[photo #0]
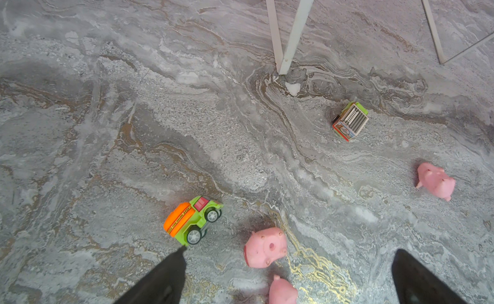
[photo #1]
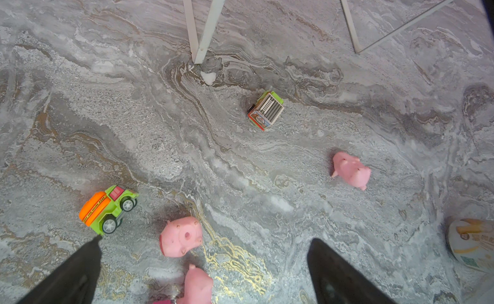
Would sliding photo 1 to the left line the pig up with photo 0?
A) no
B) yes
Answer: A
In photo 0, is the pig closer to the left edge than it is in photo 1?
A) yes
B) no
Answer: B
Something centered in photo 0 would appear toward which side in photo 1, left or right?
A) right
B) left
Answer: B
